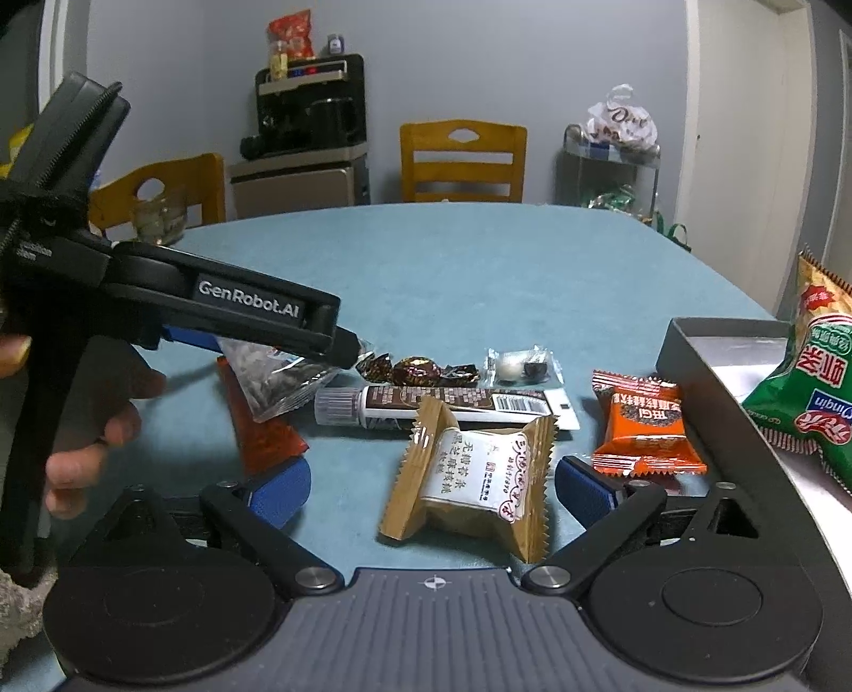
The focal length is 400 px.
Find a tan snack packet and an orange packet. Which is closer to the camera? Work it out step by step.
Tan snack packet: at (477, 484), depth ≈ 14.2 cm
Orange packet: at (646, 436), depth ≈ 16.9 cm
Comparison: 14.2 < 16.9
Answer: tan snack packet
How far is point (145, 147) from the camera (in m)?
1.193
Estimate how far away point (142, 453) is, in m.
0.189
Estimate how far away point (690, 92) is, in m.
1.171
